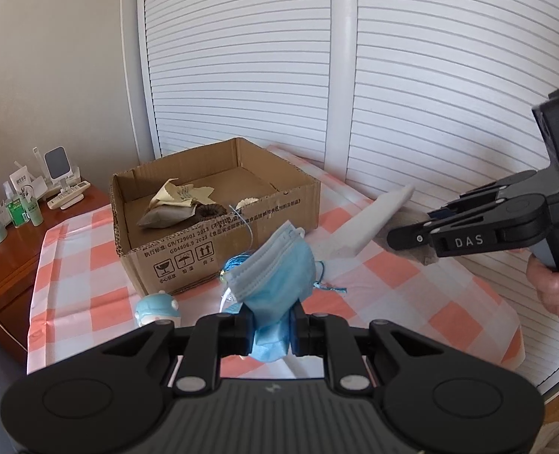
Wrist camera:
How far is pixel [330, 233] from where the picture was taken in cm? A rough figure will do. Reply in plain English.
It's roughly 39 centimetres from the lens.

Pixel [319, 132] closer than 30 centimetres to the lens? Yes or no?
No.

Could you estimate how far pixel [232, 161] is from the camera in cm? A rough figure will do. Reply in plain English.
Pixel [232, 161] sits about 54 centimetres away.

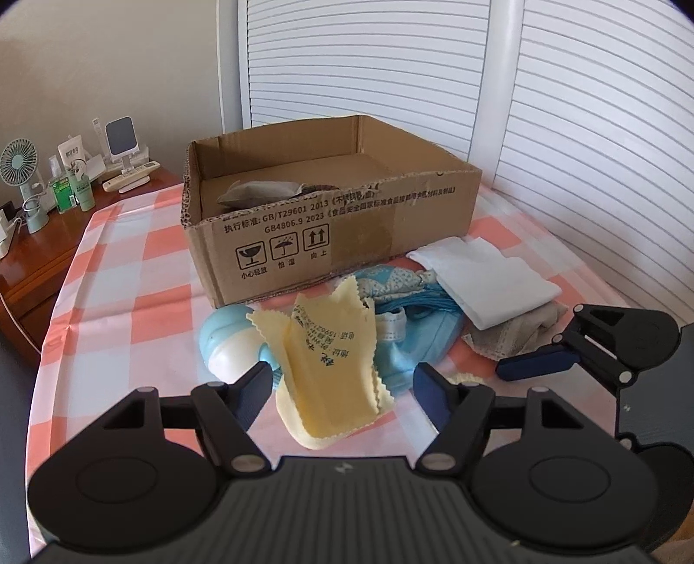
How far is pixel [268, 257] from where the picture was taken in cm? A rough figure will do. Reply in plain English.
It's roughly 22 centimetres from the lens.

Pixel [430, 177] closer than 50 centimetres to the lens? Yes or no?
Yes.

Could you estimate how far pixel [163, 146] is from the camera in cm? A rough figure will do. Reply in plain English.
Pixel [163, 146] sits about 78 centimetres away.

